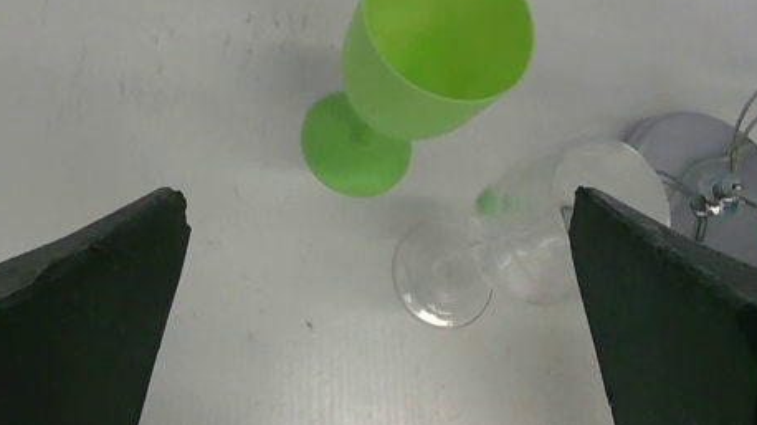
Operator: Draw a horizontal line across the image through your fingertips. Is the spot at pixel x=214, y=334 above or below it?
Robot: below
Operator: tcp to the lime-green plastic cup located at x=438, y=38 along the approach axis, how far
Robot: about 0.179 m
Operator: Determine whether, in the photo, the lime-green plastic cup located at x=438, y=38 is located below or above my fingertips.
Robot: above
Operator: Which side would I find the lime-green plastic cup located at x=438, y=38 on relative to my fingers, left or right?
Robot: right
